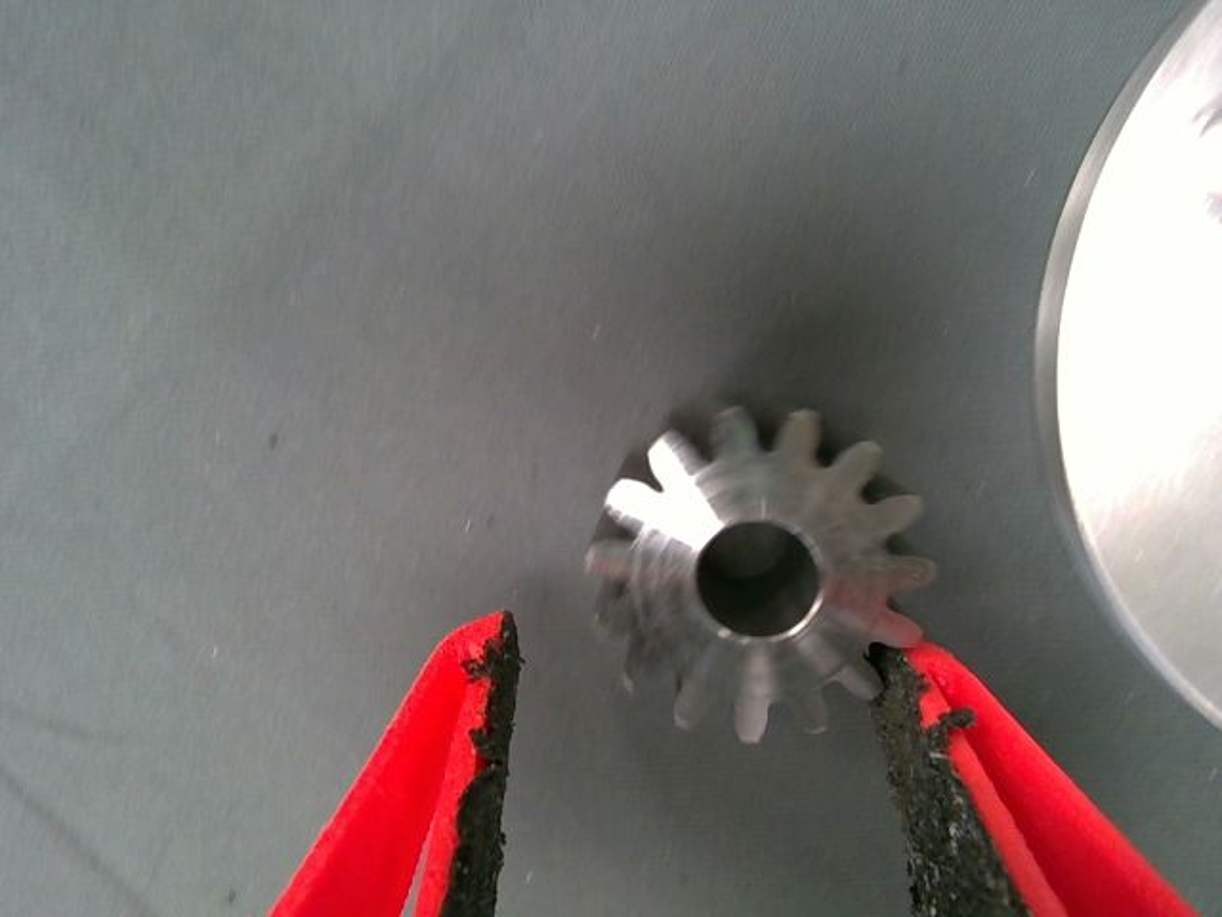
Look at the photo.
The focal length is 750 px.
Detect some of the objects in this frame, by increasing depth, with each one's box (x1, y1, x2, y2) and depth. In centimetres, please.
round silver metal disc: [1037, 0, 1222, 726], 9.9 cm
metal bevel gear: [586, 409, 936, 743], 10.8 cm

